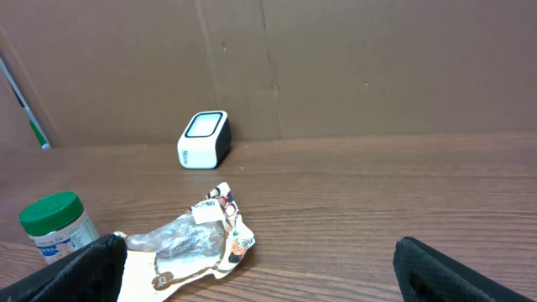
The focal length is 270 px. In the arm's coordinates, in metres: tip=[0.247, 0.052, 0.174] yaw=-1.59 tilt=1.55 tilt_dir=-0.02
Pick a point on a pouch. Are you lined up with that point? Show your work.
Pouch: at (191, 246)
Where the gripper would land if it went straight down: below the picture
Offset right in the picture: about -0.118 m
Offset up in the picture: about 0.179 m
Picture right, in the arm's axes = (cos(yaw), sin(yaw)) = (cos(-1.59), sin(-1.59)) = (-0.019, -1.000)
Picture up, in the arm's axes = (-sin(yaw), cos(yaw)) = (1.000, -0.019)
Move = offset right * picture right + offset up * picture up = -0.118 * (-0.019, -1.000) + 0.179 * (1.000, -0.019) = (0.181, 0.115) m
Goal = tip + move = (0.247, 0.052) + (0.181, 0.115) = (0.428, 0.167) m
Distance to move = sqrt(0.181^2 + 0.115^2) = 0.214 m
Lined up (within 0.02 m)? 0.214 >= 0.02, so no
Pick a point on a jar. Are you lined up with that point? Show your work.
Jar: at (50, 220)
Where the gripper would land if it went straight down: below the picture
Offset right in the picture: about -0.291 m
Offset up in the picture: about 0.193 m
Picture right, in the arm's axes = (cos(yaw), sin(yaw)) = (cos(-1.59), sin(-1.59)) = (-0.019, -1.000)
Picture up, in the arm's axes = (-sin(yaw), cos(yaw)) = (1.000, -0.019)
Move = offset right * picture right + offset up * picture up = -0.291 * (-0.019, -1.000) + 0.193 * (1.000, -0.019) = (0.199, 0.287) m
Goal = tip + move = (0.247, 0.052) + (0.199, 0.287) = (0.446, 0.339) m
Distance to move = sqrt(0.199^2 + 0.287^2) = 0.349 m
Lined up (within 0.02 m)? 0.349 >= 0.02, so no
